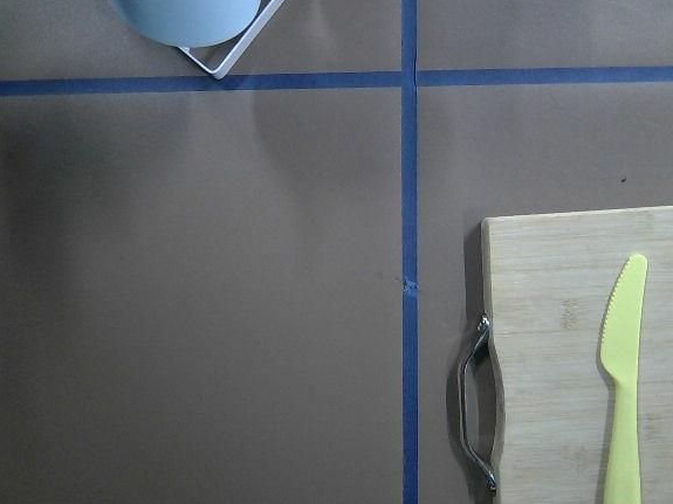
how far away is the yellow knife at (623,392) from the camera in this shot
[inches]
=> 12.8in
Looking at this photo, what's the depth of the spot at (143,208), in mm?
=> 343mm
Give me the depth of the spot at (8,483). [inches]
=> 13.6in
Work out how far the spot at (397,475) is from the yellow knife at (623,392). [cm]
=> 14.7cm
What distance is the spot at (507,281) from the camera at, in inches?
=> 12.8in
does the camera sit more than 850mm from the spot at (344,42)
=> no
